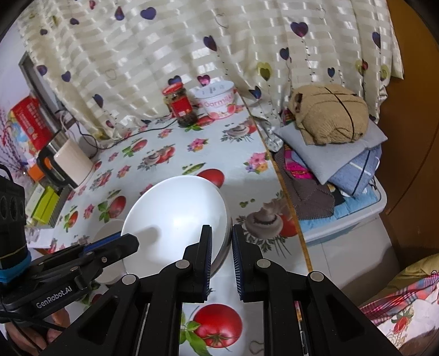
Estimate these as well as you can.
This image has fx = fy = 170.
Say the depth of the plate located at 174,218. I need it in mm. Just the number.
174
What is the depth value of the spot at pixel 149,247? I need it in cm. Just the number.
15.7
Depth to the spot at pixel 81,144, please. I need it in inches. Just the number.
24.8
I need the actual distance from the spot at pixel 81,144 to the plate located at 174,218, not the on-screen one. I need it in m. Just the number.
0.789
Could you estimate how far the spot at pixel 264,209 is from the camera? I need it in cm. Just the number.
26.0
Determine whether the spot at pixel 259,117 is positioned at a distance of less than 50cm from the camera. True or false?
false
